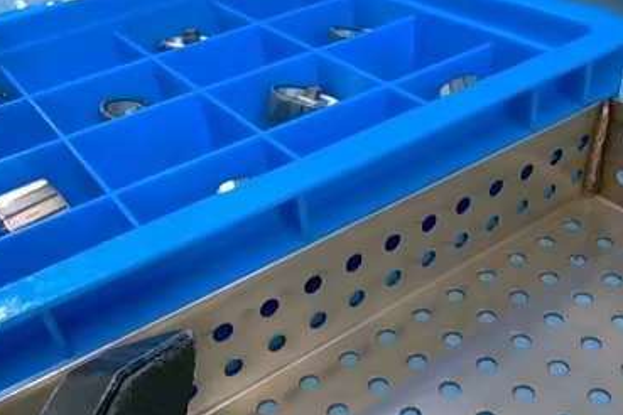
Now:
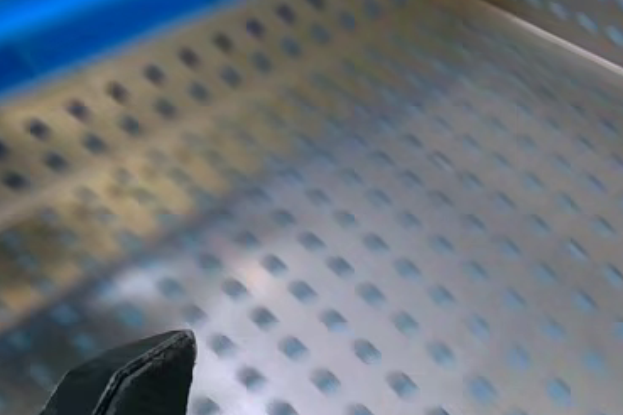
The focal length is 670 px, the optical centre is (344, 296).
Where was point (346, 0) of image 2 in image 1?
[463, 215]
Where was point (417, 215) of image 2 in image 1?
out of view
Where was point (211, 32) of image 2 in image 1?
[300, 268]
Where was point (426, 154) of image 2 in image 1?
out of view
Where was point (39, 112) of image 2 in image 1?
hidden
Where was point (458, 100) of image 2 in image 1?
[615, 350]
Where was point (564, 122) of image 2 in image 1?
out of view
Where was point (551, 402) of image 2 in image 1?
out of view
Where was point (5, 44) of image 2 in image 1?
[34, 311]
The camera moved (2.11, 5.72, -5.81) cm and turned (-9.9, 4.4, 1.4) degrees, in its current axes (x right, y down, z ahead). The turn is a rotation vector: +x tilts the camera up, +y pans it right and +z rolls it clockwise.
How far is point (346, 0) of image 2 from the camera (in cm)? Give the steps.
Same point in image 1: (463, 215)
Lens distortion: small
Without the rotation = (463, 215) rotated by (9.9, -4.4, -1.4) degrees = (410, 93)
Parallax in y = 93 - 0 = 93 px
Pixels from centre = 93 - 296 = -203 px
Depth = (focal length * move down - pixels from centre * move ahead) / parallax = (670 * 5.72 - (-203) * (-5.81)) / 93 = (3832.4 - 1179.43) / 93 = 2652.97 / 93 = 28.5 cm
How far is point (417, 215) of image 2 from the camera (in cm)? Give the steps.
Same point in image 1: out of view, so can't triangulate
Depth by eye ≈ 22.7 cm
